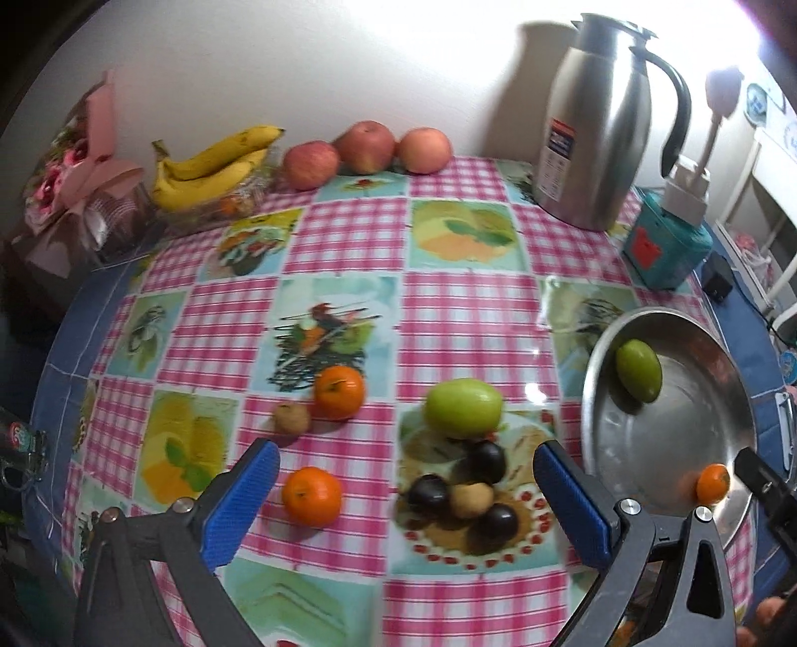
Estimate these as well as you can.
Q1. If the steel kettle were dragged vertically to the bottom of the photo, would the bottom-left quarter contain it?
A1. no

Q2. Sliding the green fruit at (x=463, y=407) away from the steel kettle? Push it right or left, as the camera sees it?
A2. left

